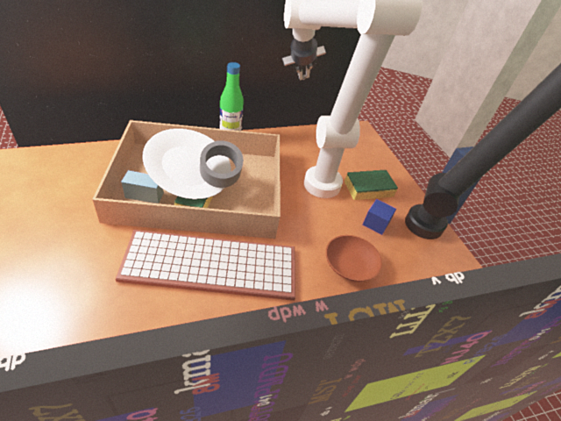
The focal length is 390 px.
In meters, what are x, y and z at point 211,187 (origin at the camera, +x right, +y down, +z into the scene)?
(-0.164, -0.055, 0.900)

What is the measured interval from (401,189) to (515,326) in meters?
0.715

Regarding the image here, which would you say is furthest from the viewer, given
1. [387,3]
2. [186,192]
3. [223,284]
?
[186,192]

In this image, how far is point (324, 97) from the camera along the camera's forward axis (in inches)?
55.37

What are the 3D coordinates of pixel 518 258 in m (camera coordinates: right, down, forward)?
(1.268, 0.256, 2.180)

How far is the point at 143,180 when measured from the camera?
0.875 metres

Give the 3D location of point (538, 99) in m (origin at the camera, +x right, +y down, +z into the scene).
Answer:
(0.432, -0.187, 0.688)

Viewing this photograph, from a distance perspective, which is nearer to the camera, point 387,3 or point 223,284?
point 387,3

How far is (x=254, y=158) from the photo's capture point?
42.05 inches

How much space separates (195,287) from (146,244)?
149 mm

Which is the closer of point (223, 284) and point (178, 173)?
point (223, 284)

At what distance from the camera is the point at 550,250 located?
2255 millimetres

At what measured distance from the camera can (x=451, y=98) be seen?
2665 mm

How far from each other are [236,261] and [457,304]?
0.560 metres

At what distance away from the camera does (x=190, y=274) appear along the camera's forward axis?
0.763 meters

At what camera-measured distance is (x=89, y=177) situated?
93.4 cm

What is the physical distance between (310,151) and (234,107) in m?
0.263

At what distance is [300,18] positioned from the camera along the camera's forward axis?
35.28 inches

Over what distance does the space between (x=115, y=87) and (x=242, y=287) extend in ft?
2.543

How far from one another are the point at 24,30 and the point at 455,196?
3.709ft

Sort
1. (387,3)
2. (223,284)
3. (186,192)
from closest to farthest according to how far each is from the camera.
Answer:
(387,3), (223,284), (186,192)

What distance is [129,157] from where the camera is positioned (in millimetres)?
1001
